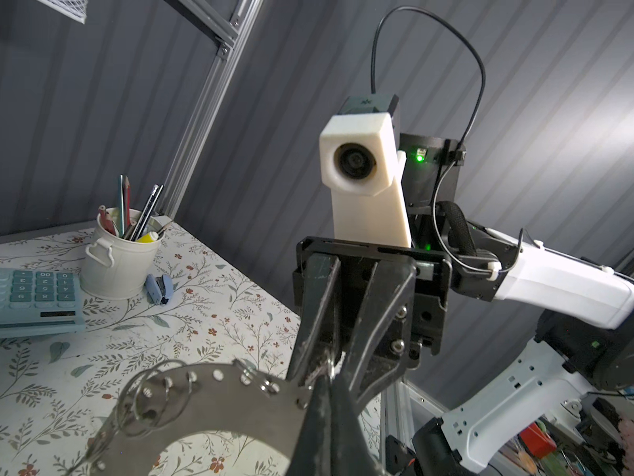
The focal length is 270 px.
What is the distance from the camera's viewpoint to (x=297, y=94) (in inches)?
25.35

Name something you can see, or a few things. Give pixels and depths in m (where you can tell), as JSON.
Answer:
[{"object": "white pencil cup", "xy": [121, 264], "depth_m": 0.433}, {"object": "small blue stapler", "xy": [159, 288], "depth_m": 0.500}, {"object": "teal calculator", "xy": [10, 296]}]

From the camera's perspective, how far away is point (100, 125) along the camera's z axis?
504mm

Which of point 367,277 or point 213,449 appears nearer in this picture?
point 367,277

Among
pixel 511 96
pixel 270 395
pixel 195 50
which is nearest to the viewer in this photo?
pixel 270 395

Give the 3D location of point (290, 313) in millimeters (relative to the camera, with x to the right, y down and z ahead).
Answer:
(-66, 183, 691)

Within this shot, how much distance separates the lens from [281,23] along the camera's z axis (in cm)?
62.0

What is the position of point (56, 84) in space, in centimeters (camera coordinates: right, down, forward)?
(-38.5, -21.3, 41.4)

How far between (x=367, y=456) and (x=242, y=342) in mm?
522

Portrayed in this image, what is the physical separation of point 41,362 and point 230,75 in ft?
2.038

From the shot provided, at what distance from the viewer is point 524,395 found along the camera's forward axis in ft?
1.133

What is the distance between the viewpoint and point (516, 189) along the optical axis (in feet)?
1.898

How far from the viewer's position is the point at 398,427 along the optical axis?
575 mm

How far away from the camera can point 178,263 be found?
24.36 inches

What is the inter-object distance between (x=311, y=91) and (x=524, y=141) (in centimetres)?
48.6

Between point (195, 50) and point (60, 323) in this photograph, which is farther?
point (195, 50)

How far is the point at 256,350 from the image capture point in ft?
1.765

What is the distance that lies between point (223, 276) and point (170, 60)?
0.440 m
